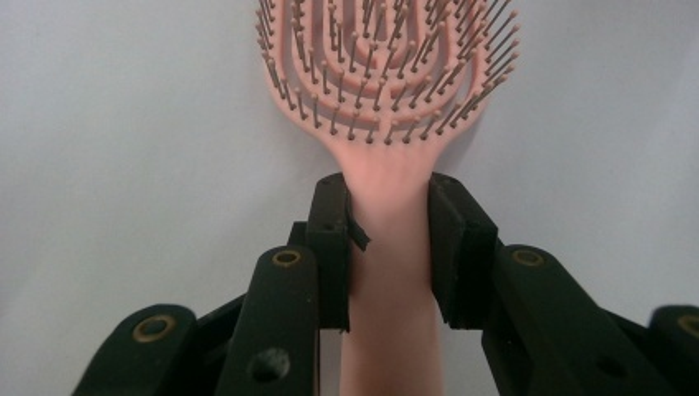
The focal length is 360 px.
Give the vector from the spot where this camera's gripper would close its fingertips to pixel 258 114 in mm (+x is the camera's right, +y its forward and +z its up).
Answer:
(-41, 9, 30)

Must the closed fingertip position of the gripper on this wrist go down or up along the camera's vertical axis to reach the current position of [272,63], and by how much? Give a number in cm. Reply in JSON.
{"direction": "up", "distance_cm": 3.6}

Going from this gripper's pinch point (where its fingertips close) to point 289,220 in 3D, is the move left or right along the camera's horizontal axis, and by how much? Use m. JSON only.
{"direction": "left", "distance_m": 0.029}

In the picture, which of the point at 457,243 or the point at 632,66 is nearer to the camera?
the point at 457,243

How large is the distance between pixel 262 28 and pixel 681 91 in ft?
0.467

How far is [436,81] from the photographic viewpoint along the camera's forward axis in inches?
3.43

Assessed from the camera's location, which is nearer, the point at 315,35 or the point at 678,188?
the point at 315,35

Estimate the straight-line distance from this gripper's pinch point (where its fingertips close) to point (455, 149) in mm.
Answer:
33

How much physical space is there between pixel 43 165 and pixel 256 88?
7.5 centimetres

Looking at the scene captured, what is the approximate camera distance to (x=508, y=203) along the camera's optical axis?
0.387 ft

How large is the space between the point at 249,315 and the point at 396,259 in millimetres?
37

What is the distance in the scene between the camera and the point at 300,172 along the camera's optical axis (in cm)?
11.8

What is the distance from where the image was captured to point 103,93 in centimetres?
12.2

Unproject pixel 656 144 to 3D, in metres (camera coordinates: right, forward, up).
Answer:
(0.105, 0.122, 0.018)

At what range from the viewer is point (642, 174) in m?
0.120

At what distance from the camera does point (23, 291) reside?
111 mm

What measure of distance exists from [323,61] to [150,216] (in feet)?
0.249

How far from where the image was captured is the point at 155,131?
12.0cm

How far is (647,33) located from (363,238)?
131 millimetres

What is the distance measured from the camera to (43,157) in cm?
11.8

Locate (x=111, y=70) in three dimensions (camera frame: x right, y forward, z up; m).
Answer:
(-0.083, 0.123, 0.044)

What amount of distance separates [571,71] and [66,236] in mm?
179

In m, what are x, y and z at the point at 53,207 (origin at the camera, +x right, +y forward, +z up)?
(-0.096, 0.116, -0.003)

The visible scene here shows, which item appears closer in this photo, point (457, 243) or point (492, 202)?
point (457, 243)

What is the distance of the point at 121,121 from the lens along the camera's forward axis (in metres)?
0.120
